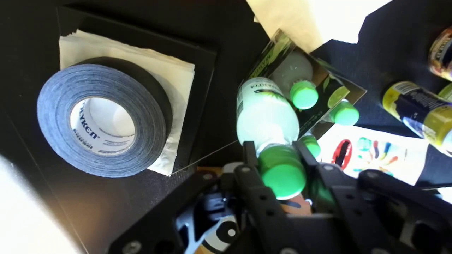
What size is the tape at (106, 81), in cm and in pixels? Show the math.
Actual size ≈ 15.9 cm
Edges: (81, 170), (125, 60)
Size in the image = sqrt((125 - 81)^2 + (170 - 60)^2) = 118 px
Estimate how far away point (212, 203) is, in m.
0.12
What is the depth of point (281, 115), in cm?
19.4
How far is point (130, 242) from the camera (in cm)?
8.3
